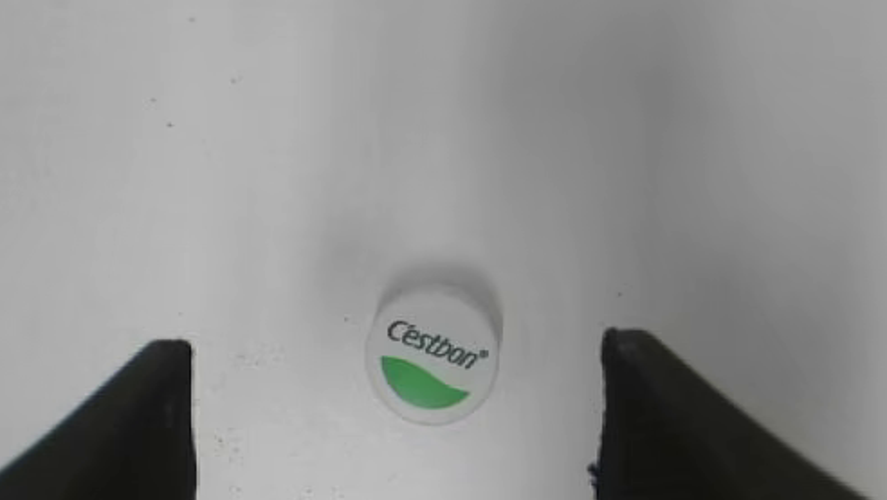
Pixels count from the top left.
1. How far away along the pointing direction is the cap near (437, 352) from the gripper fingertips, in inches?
Roughly 2.5 inches ahead of the tips.
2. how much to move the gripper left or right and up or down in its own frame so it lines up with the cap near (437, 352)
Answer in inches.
Shift 0.4 inches right and 1.3 inches down.
